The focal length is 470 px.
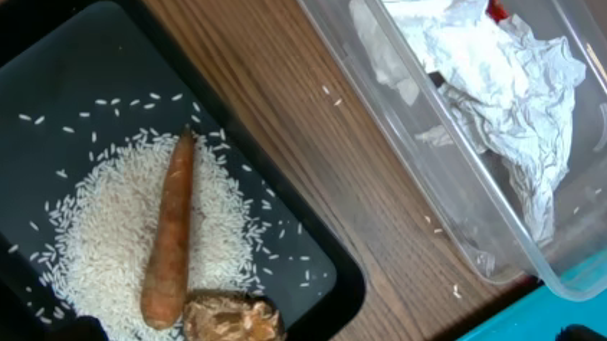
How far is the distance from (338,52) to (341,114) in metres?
0.043

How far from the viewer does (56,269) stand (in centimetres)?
30.5

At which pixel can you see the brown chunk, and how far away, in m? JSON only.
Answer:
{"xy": [235, 325], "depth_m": 0.300}

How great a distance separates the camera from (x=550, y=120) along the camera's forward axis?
313 millimetres

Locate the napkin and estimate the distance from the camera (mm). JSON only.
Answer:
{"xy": [489, 76], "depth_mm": 295}

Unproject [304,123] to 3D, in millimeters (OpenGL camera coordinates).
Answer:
(1, 33, -330)

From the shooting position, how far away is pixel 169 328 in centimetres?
31.3

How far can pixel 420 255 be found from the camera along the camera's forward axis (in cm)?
34.1

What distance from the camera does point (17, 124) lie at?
302 millimetres

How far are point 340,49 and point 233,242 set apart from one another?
5.99 inches

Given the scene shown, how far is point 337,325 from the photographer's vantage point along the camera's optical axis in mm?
310

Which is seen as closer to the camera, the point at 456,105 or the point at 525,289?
the point at 456,105

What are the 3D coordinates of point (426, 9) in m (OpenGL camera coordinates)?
(0.079, 0.103, -0.295)

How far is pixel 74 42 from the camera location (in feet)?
1.005

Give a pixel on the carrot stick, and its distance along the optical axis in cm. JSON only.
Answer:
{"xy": [170, 249], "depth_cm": 28.9}

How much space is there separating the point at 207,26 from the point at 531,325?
1.072 feet

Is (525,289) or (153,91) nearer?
(153,91)

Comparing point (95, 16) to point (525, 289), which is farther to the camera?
point (525, 289)

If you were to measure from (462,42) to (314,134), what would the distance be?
11.5 centimetres

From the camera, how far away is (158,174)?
12.21 inches
